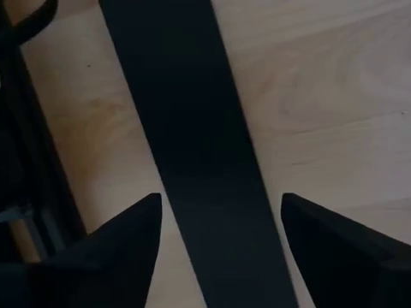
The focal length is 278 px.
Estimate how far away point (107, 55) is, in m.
0.141
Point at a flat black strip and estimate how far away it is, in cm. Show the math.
Location: (188, 128)
Endpoints: (157, 166), (249, 139)
Size in pixels = sqrt((249 - 157)^2 + (166 - 139)^2) = 96 px
Real size: about 5.2 cm
Distance from the camera = focal length * real size / size in pixels = 278 * 5.2 / 96 = 15.1 cm
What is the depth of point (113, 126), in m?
0.150
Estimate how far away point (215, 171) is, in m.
0.149
